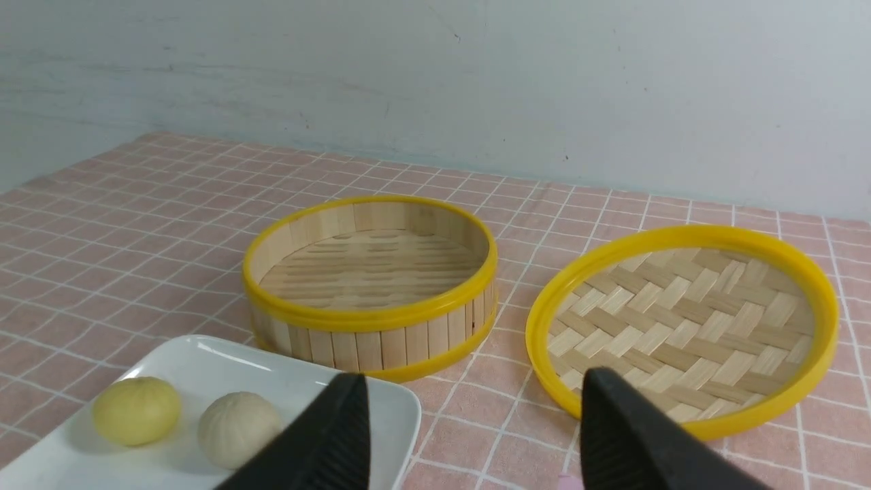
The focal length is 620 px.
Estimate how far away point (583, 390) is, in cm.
11.3
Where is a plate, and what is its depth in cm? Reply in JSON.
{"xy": [209, 366], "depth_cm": 49.5}
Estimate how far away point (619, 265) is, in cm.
56.3
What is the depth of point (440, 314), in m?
0.478
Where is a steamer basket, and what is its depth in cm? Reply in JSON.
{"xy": [370, 269], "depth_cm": 59.7}
